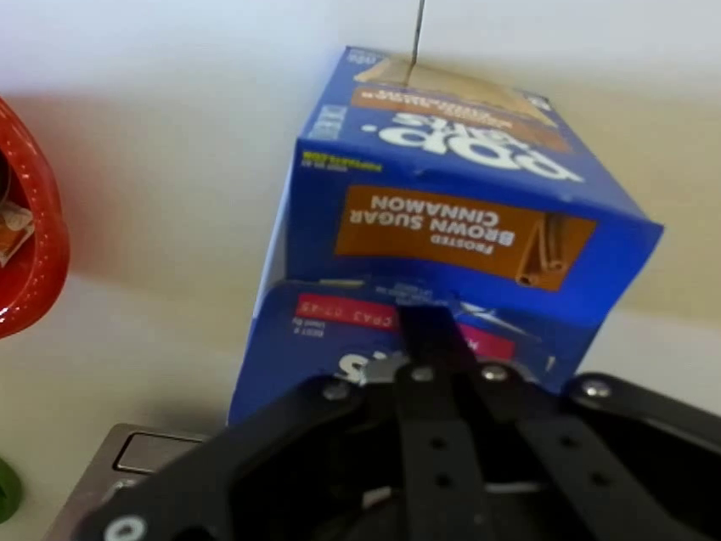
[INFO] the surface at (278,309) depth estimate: 165 millimetres
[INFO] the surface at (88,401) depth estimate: 375 millimetres
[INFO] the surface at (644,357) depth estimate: 329 millimetres
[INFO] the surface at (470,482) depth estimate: 89 millimetres
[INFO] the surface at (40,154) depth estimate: 253 millimetres
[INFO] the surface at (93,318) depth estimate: 345 millimetres
